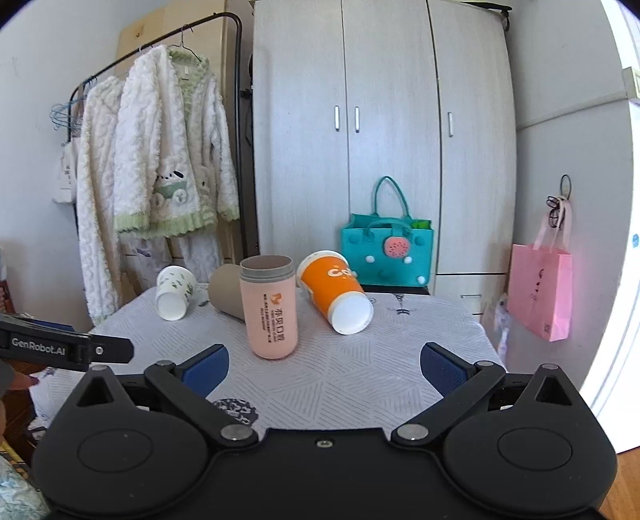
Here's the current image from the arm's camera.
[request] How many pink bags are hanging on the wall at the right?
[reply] One
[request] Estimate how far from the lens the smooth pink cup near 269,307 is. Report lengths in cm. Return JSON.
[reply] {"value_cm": 31.4}
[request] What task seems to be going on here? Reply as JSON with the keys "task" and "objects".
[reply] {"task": "handling or tidying items on a table with a gripper", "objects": ["cups"]}
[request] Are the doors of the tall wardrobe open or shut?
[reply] The wardrobe doors are shut.
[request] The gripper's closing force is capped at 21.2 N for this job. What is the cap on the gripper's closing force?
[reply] 21.2 N
